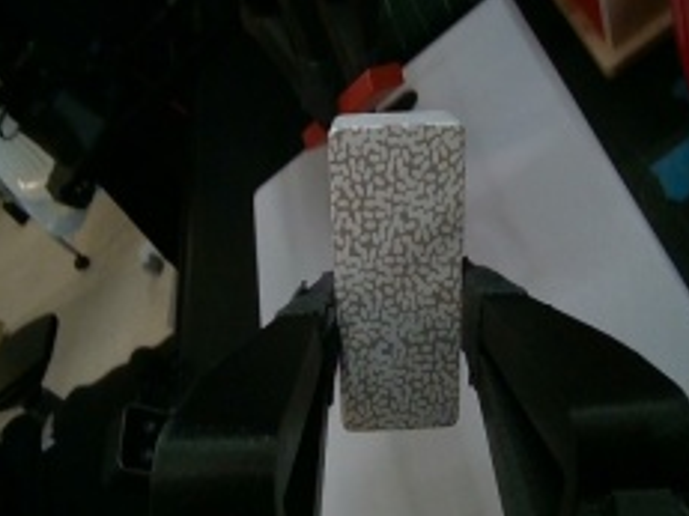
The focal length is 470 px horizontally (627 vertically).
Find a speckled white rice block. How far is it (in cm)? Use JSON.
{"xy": [398, 180], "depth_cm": 12.1}
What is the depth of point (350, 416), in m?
0.14
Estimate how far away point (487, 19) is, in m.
0.37
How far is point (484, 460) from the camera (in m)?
0.25
